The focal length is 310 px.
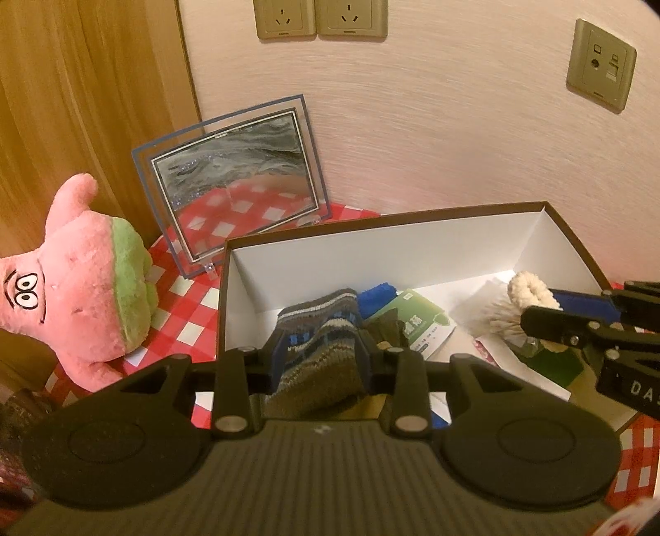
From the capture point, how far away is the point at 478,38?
230 mm

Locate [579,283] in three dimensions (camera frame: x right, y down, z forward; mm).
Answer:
(264, 22, 232)

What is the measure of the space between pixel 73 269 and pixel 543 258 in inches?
19.35

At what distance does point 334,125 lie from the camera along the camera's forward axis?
38.5 centimetres

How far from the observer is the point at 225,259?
244 millimetres

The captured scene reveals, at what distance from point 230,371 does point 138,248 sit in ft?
0.902

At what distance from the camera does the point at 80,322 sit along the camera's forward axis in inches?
8.53

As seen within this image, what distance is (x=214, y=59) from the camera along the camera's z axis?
0.366 meters

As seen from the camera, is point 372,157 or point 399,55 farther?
point 372,157

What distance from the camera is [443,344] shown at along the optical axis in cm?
26.9

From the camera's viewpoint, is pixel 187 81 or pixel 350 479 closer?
pixel 350 479

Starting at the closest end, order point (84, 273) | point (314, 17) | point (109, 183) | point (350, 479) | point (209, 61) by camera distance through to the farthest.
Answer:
1. point (350, 479)
2. point (84, 273)
3. point (314, 17)
4. point (109, 183)
5. point (209, 61)

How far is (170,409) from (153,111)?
1.450ft

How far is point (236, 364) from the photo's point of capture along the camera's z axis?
0.289 feet

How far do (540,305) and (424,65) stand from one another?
28.1 cm

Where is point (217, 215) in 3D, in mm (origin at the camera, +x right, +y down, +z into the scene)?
(-128, -57, 360)

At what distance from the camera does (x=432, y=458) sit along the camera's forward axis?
4.8 centimetres

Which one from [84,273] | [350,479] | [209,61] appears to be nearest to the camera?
[350,479]

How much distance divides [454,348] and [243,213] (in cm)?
28.8

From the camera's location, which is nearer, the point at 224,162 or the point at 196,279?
the point at 224,162

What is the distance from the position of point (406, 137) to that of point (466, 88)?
0.102m

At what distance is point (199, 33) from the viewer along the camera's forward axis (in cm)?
33.8

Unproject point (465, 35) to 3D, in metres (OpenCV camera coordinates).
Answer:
(0.153, -0.241, 0.234)
